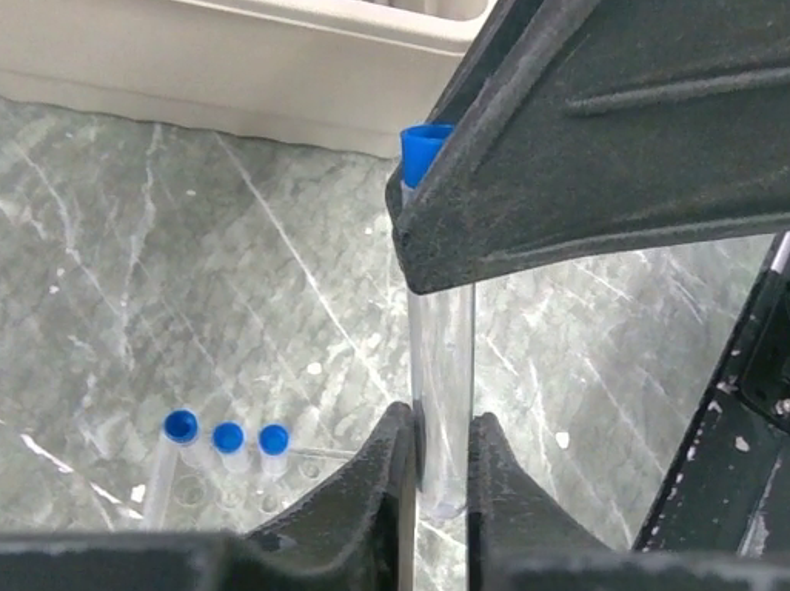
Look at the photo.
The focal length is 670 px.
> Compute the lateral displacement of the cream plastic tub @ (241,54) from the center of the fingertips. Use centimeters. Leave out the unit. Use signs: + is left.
11.3
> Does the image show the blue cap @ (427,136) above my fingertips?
yes
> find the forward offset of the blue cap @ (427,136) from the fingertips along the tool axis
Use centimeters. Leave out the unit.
1.6
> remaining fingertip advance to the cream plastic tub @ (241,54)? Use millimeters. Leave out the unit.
236
